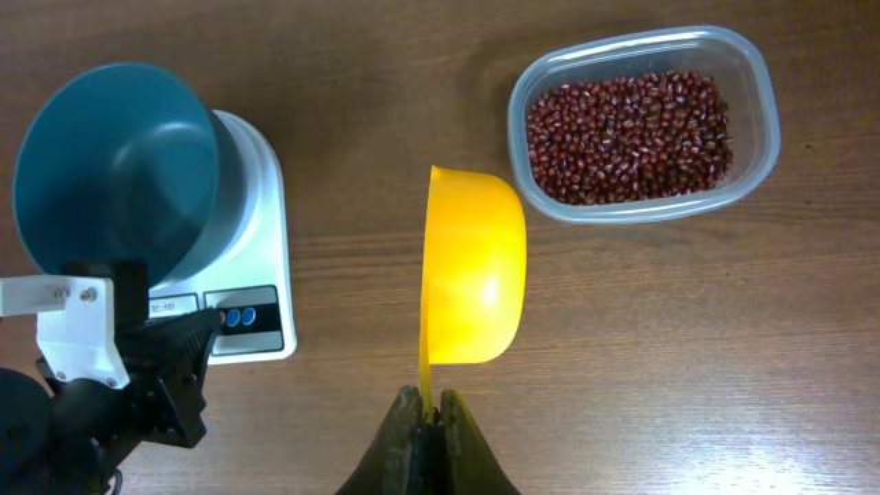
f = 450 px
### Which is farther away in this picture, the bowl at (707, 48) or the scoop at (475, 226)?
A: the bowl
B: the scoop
A: the bowl

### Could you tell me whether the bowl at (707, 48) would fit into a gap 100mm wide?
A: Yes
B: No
B: No

